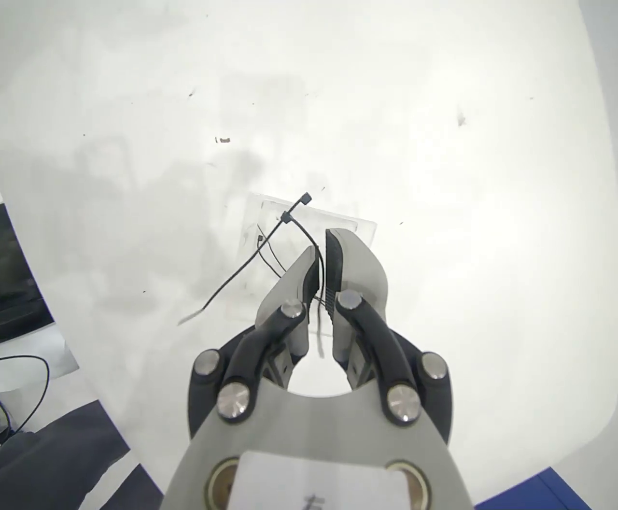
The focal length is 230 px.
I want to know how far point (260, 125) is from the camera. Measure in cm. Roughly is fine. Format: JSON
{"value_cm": 18}
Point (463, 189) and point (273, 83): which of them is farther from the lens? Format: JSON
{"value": "point (463, 189)"}
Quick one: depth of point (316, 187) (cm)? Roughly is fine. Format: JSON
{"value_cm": 20}
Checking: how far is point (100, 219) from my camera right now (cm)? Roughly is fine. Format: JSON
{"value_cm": 18}
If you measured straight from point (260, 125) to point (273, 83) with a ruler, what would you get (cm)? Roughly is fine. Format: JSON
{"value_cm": 3}
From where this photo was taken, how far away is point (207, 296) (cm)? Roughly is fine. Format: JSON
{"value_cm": 20}
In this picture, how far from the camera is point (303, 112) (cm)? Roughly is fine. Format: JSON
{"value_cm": 19}
